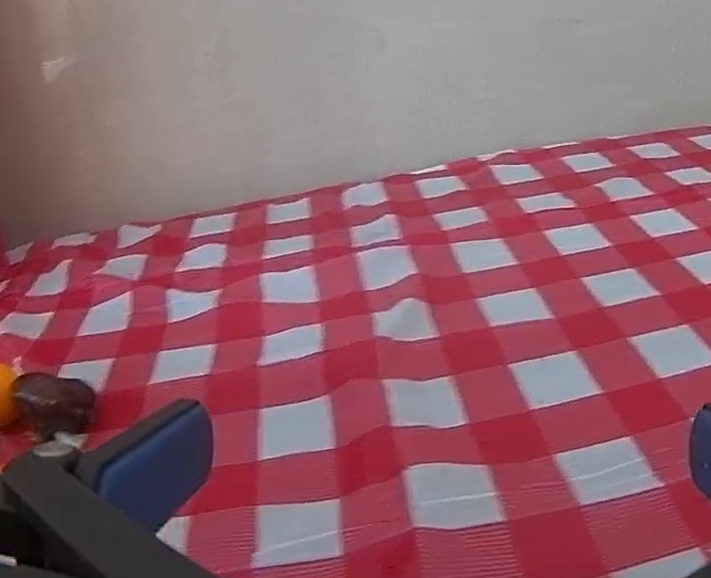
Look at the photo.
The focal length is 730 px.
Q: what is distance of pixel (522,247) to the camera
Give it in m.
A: roughly 0.414 m
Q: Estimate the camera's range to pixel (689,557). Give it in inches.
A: roughly 7.9 in
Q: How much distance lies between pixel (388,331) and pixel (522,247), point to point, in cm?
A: roughly 11.0 cm
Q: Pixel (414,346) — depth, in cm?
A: roughly 34.0 cm
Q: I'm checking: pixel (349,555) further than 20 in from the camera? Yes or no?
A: no
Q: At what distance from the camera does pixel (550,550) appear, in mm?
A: roughly 218 mm
